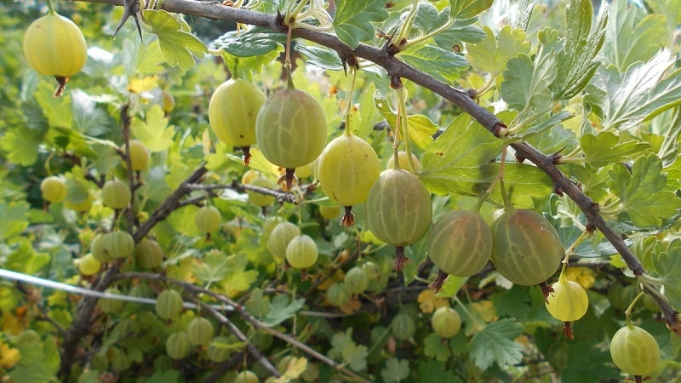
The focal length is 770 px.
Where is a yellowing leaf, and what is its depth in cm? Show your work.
Location: (174, 39)
Edges: (148, 9), (195, 64)
Apparent size = sqrt((195 - 148)^2 + (64 - 9)^2) = 72 px
Actual size ≈ 1.9 cm
Distance = focal length * actual size / apparent size = 770 * 1.9 / 72 = 20.3 cm
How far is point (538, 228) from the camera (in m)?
0.187
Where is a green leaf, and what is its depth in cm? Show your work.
Location: (460, 158)
Edges: (432, 191), (484, 129)
Apparent size = sqrt((484 - 432)^2 + (191 - 129)^2) = 81 px
Actual size ≈ 2.0 cm
Distance = focal length * actual size / apparent size = 770 * 2.0 / 81 = 19.0 cm
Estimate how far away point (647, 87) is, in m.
0.206
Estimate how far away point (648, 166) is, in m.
0.194
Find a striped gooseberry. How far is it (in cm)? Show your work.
Location: (290, 131)
Edges: (287, 190), (293, 88)
Apparent size = sqrt((293 - 287)^2 + (190 - 88)^2) = 102 px
Actual size ≈ 2.6 cm
Distance = focal length * actual size / apparent size = 770 * 2.6 / 102 = 19.6 cm
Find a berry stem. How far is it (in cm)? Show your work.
Location: (350, 103)
Edges: (347, 135), (352, 66)
Apparent size = sqrt((352 - 347)^2 + (135 - 66)^2) = 69 px
Actual size ≈ 1.8 cm
Distance = focal length * actual size / apparent size = 770 * 1.8 / 69 = 20.1 cm
